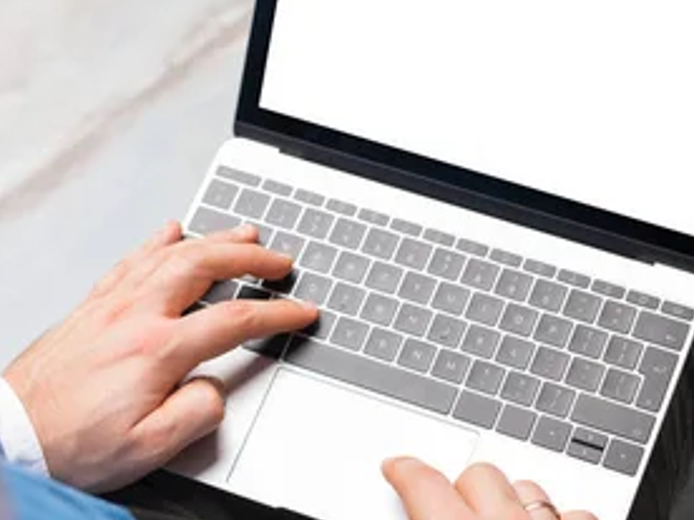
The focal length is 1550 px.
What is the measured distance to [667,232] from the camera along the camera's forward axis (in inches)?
32.4

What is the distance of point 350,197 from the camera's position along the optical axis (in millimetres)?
870

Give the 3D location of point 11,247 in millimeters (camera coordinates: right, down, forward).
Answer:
(-241, -9, 1105)

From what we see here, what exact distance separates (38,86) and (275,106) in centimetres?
34

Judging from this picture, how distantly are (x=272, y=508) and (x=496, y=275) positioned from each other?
0.57 ft

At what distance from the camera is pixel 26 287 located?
109 cm

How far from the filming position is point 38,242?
1.11 meters

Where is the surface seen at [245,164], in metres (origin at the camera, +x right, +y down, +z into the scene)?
(-0.06, -0.05, 0.88)

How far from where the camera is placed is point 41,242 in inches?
43.6

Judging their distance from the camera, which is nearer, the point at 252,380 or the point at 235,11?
the point at 252,380

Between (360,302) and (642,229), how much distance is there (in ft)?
0.51

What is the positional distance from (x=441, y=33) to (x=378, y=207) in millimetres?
103

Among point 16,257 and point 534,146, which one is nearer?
point 534,146

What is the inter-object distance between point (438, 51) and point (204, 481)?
0.86 feet

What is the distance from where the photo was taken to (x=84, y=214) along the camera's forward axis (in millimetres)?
1113

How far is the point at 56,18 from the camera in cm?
117

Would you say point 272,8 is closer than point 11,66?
Yes

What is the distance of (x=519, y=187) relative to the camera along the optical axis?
2.78 feet

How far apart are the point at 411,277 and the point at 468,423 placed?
9 cm

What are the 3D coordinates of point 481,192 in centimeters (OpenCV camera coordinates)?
(7, -4, 85)

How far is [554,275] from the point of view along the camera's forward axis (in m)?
0.84
